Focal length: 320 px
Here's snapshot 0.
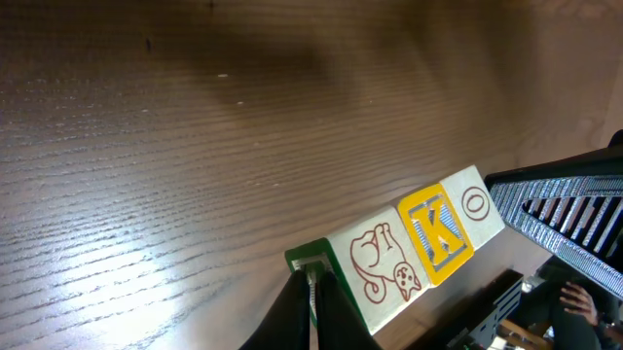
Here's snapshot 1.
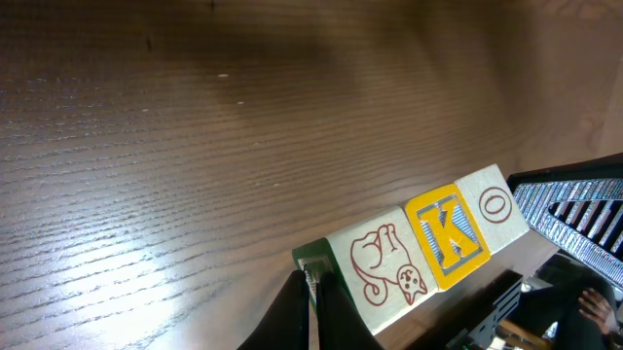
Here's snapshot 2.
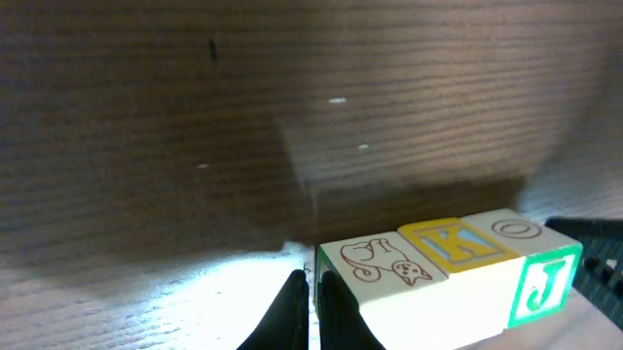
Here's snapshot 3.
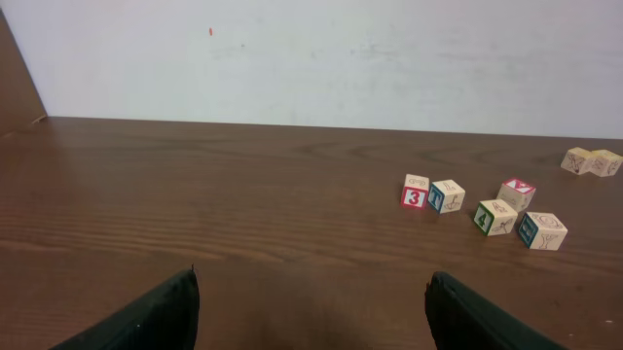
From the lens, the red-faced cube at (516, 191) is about 37.9 cm away.
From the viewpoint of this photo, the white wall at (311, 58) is 53.3 cm away.
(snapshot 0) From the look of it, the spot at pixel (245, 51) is 17.4 cm from the camera.
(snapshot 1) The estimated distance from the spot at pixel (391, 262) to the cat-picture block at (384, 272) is 0.4 cm.
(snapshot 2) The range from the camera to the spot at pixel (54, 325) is 8.6 cm.
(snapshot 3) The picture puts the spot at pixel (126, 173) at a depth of 44.9 cm.
